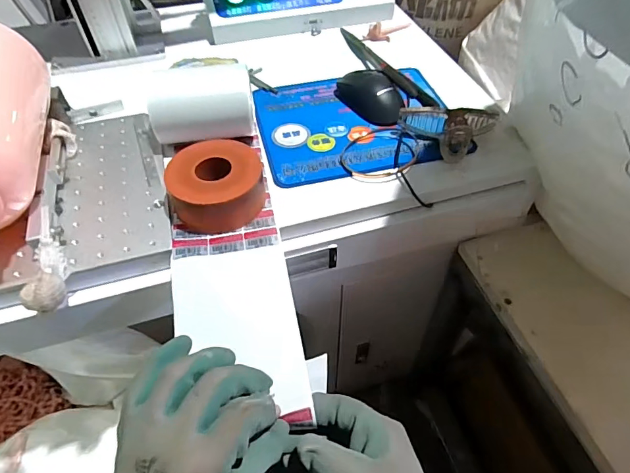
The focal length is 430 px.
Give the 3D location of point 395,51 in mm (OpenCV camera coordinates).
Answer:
(134, -304, 697)

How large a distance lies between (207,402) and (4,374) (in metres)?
0.89

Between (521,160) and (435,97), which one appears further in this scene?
(435,97)

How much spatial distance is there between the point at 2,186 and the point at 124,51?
378 mm

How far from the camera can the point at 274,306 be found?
1.270 feet

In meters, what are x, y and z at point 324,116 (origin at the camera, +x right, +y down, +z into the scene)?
(0.013, -0.164, 0.581)

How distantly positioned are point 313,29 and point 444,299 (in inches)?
20.01

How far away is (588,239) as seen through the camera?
0.47 metres

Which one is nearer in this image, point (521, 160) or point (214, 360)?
point (214, 360)

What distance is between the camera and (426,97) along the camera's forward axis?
58.8 cm

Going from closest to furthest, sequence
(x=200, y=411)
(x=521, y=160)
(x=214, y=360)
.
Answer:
(x=200, y=411)
(x=214, y=360)
(x=521, y=160)

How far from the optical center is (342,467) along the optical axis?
284 millimetres

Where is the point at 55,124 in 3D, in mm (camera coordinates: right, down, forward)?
(-311, -134, 516)

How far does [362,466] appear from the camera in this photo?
28.3 centimetres

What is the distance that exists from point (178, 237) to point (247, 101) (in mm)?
178

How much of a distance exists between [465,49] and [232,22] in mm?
513

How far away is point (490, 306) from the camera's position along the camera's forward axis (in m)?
0.55

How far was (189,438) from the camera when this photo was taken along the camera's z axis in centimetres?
26.3

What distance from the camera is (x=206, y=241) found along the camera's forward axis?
1.459ft

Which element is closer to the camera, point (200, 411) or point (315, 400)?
point (200, 411)

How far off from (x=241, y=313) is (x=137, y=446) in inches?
5.40

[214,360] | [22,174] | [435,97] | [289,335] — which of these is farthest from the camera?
[435,97]

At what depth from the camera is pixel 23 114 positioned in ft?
1.47
